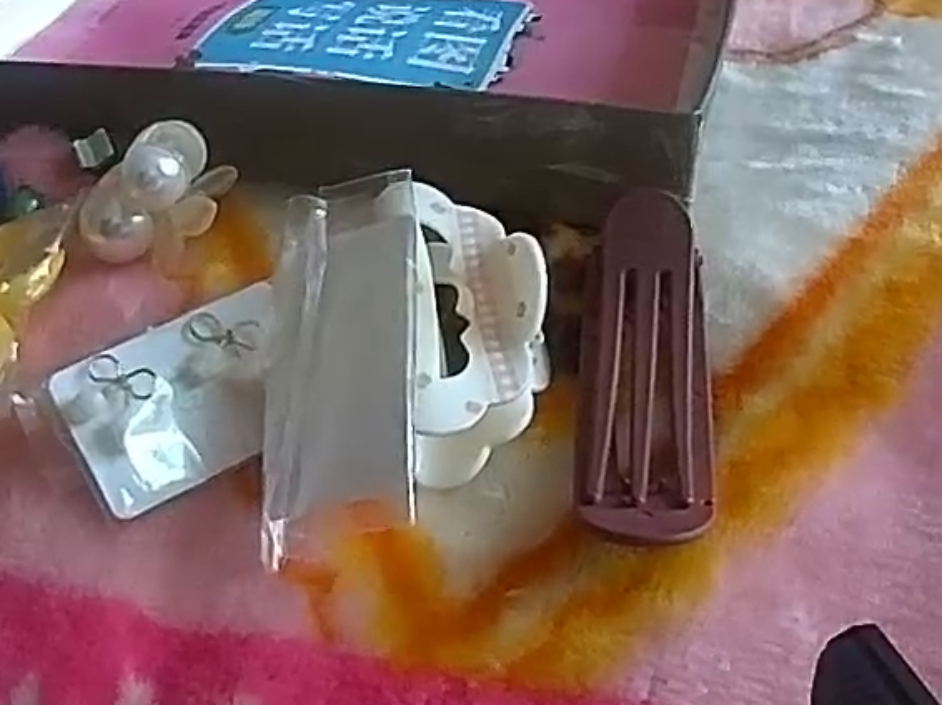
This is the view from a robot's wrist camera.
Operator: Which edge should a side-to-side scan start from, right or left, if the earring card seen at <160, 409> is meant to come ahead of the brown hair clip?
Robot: Left
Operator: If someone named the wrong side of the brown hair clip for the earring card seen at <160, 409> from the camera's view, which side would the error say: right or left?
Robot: Right
